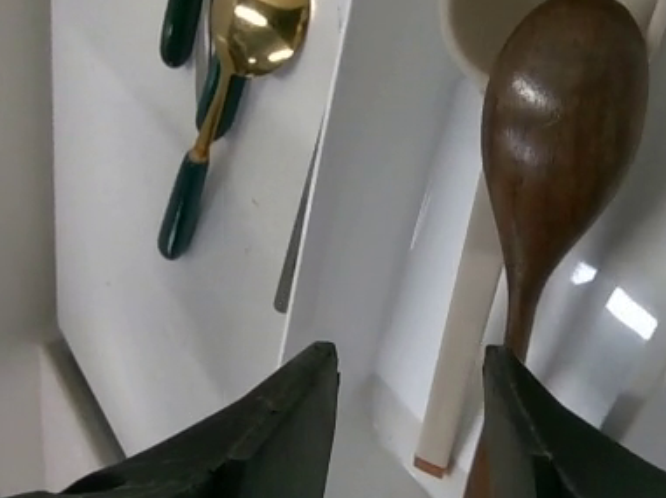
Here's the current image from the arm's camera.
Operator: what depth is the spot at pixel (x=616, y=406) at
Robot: Maybe 112 mm.
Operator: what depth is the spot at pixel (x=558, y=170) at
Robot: Maybe 123 mm.
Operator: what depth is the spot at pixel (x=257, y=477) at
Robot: Maybe 86 mm.
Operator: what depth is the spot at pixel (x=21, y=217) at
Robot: Maybe 604 mm.
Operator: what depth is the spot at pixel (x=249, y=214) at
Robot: Maybe 307 mm.
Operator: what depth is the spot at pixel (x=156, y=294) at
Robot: Maybe 421 mm.
